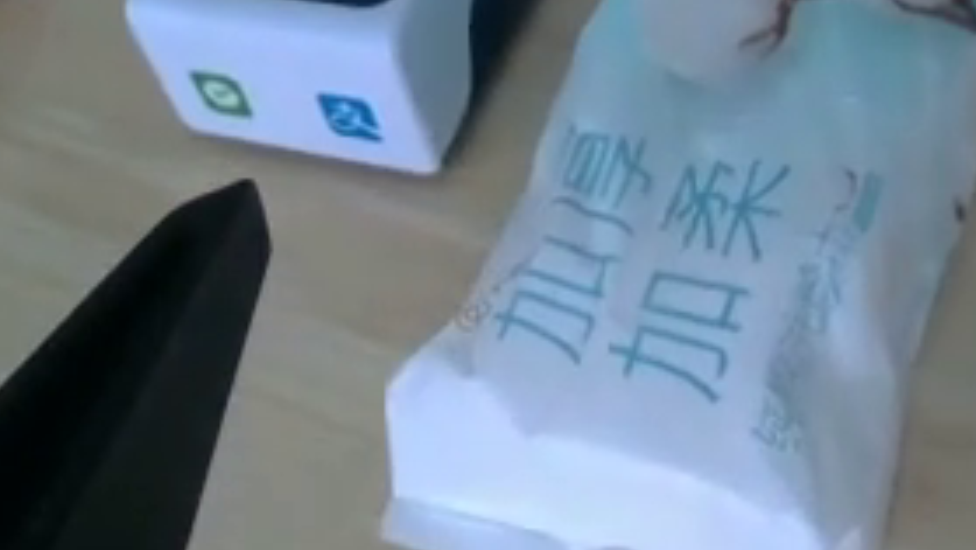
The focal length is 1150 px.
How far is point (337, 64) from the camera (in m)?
0.329
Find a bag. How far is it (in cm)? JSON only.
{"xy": [648, 404], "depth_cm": 24.0}
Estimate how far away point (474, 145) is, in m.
0.368
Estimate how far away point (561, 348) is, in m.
0.247
